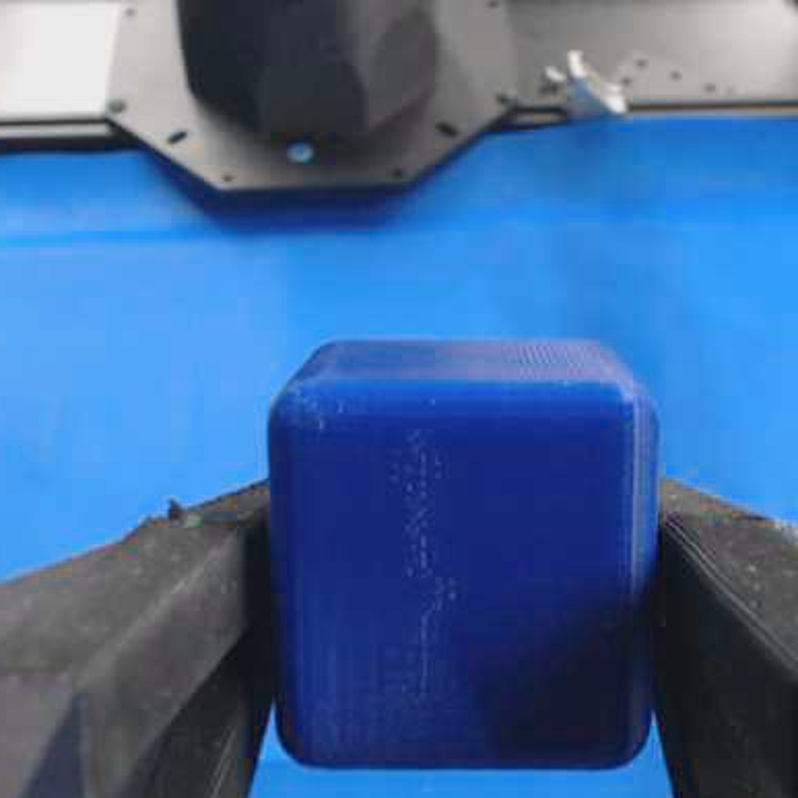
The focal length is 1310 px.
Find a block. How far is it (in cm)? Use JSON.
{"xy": [467, 549], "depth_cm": 11.4}
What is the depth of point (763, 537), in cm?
13.0
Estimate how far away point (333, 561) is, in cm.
11.7
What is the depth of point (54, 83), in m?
0.683
